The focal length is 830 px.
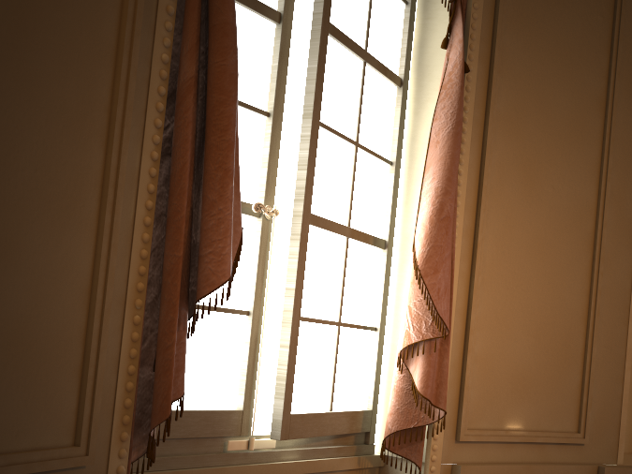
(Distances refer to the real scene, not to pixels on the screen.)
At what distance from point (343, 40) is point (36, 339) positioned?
5.09 feet

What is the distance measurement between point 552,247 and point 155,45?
1.91 m

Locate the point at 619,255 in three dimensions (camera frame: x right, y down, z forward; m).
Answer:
(1.30, 0.07, 3.46)

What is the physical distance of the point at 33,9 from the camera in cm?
169

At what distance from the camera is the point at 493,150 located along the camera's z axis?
3167 mm

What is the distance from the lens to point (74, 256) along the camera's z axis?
1.80m

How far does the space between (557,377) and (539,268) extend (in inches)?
17.8

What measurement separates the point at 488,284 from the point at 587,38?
1.16 meters

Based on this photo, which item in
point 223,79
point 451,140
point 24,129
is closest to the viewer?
point 24,129

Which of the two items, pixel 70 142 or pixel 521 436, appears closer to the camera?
pixel 70 142

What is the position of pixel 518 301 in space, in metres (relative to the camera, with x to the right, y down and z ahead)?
(0.79, 0.25, 3.20)

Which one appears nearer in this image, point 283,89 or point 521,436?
point 283,89

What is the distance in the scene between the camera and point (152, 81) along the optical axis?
6.62ft

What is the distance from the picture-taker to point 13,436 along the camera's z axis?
5.44 ft

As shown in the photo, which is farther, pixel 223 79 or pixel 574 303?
pixel 574 303

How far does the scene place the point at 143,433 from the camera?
2.11 meters

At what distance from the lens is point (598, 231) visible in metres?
3.41

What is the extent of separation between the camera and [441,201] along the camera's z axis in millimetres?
2879

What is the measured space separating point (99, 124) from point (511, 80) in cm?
187

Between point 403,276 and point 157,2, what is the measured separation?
149 cm

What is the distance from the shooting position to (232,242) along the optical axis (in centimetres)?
204

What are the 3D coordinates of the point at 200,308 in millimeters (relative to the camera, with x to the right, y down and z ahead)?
(-337, 212, 2472)

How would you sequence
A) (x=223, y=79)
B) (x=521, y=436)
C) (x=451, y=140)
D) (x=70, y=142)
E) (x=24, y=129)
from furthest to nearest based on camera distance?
(x=521, y=436)
(x=451, y=140)
(x=223, y=79)
(x=70, y=142)
(x=24, y=129)
